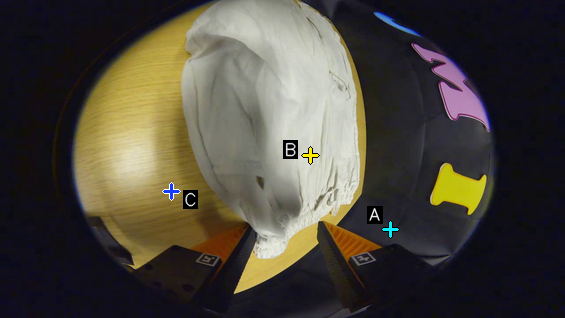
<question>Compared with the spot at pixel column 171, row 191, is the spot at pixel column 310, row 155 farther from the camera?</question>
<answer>Yes.</answer>
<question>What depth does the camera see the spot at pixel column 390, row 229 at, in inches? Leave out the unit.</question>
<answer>15.7</answer>
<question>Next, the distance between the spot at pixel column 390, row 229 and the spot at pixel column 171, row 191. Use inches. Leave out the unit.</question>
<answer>27.0</answer>
